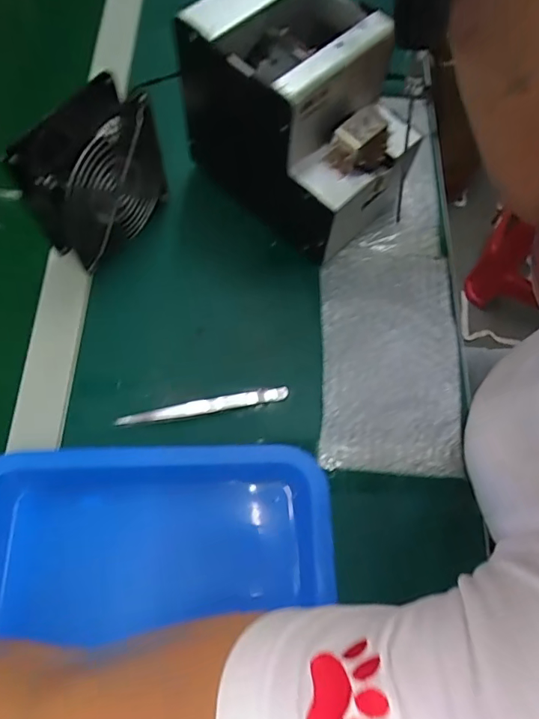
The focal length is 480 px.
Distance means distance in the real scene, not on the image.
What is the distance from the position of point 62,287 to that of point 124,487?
198 mm

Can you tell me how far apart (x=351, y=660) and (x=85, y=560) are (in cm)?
28.2

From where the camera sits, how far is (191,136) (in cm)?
48.5

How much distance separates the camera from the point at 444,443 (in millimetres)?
406

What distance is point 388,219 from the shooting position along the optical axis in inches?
19.59

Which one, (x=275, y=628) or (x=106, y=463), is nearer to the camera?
(x=275, y=628)

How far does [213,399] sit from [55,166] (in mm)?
210

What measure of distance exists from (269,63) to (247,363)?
10.04 inches

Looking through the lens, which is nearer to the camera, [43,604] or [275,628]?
[275,628]

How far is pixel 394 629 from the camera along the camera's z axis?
6.25 inches

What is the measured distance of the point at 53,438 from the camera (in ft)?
1.54

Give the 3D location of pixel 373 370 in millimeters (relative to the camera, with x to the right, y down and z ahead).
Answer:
(94, 10, 431)

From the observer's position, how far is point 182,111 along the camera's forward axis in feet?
1.50

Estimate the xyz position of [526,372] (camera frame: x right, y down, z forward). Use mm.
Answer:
(218, 11, 402)

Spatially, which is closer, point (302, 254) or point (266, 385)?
point (266, 385)

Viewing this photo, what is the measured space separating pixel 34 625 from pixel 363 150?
46.0 centimetres

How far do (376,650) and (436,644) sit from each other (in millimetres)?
22

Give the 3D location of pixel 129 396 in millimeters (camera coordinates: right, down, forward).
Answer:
(-119, 32, 415)

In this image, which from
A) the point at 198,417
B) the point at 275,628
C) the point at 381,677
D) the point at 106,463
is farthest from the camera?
the point at 198,417

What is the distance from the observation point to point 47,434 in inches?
18.39

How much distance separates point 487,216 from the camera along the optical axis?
1.52 metres

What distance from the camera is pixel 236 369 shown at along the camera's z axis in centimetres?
44.4

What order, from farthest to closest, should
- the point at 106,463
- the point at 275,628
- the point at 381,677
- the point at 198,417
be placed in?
the point at 198,417, the point at 106,463, the point at 275,628, the point at 381,677
